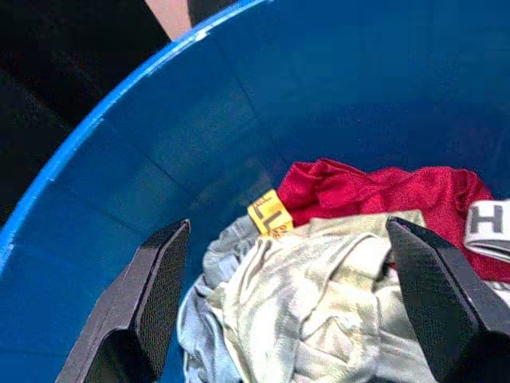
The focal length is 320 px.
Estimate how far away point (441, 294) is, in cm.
7.8
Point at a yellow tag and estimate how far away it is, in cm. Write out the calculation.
Pixel: (270, 213)
Edges: (256, 224), (285, 207)
Size in pixels = √((285 − 256)² + (224 − 207)²) = 34 px
Real size ≈ 2.9 cm
Depth = focal length × real size ÷ size in pixels = 320 × 2.9 ÷ 34 = 27.3 cm
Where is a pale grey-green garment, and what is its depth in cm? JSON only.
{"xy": [319, 302], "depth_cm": 17.5}
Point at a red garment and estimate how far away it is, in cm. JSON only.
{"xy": [374, 191], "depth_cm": 24.1}
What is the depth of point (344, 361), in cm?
15.7
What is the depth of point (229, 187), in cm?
28.1
